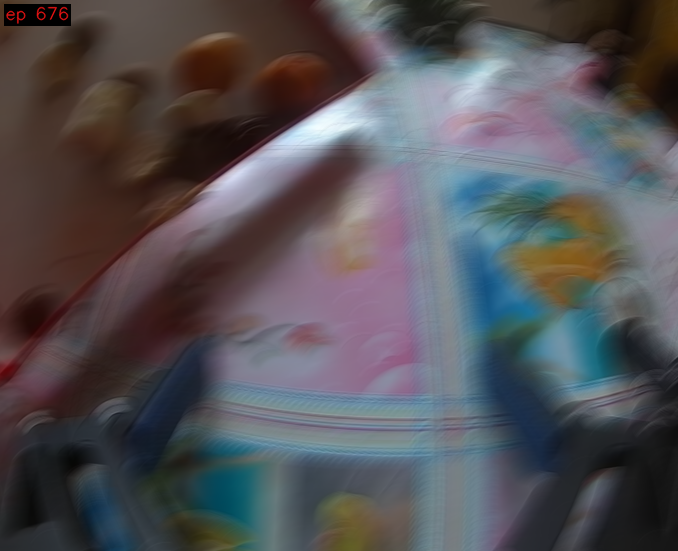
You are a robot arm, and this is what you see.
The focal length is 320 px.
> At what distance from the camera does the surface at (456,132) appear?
About 19.3 centimetres.
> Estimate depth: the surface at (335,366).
About 11.5 centimetres.
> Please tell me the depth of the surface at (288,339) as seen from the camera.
About 12.0 centimetres.
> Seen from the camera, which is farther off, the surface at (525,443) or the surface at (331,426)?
The surface at (331,426).
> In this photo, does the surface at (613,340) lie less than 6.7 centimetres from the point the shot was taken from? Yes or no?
No.
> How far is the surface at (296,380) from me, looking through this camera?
About 11.2 centimetres.
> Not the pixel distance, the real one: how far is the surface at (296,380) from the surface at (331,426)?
About 2.1 centimetres.
